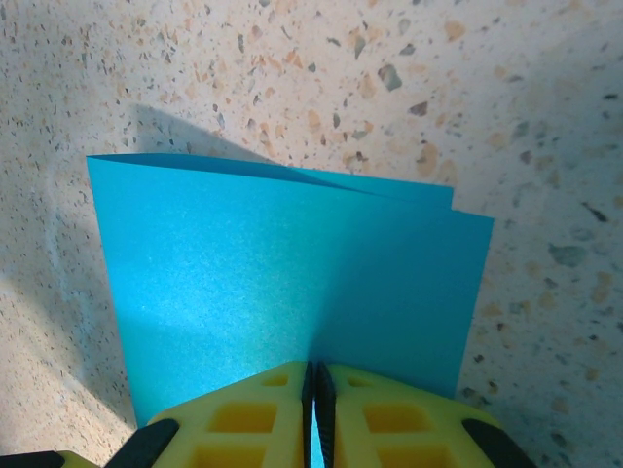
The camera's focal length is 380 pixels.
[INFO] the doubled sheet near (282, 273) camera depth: 0.084 m
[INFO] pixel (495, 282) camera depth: 0.064 m
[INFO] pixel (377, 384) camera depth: 0.074 m
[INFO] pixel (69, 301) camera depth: 0.169 m
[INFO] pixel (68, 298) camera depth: 0.169 m
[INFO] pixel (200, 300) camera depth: 0.099 m
